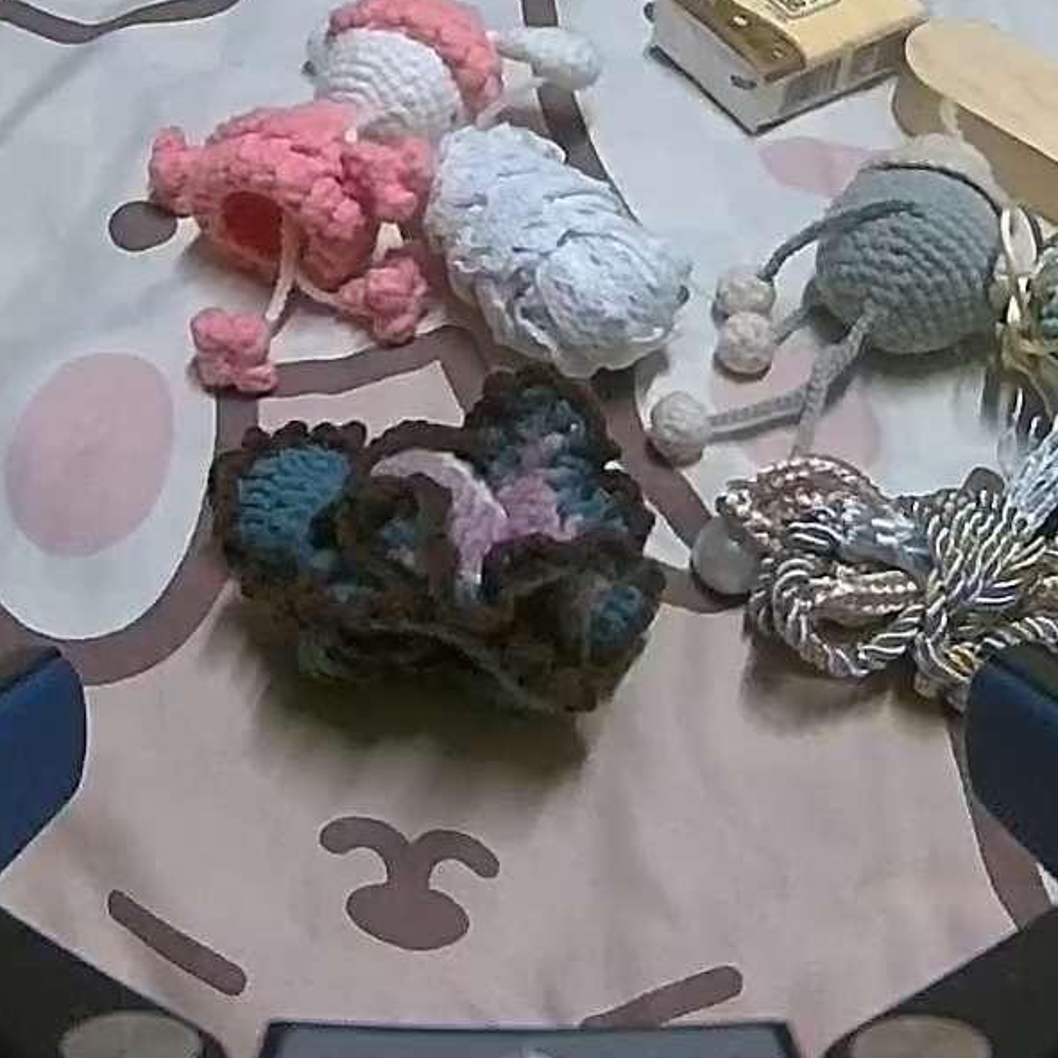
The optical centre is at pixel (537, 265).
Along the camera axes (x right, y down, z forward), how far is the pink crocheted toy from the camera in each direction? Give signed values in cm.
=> (-5.5, -3.8, 32.8)
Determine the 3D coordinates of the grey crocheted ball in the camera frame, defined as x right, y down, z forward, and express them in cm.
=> (9.7, -2.0, 31.8)
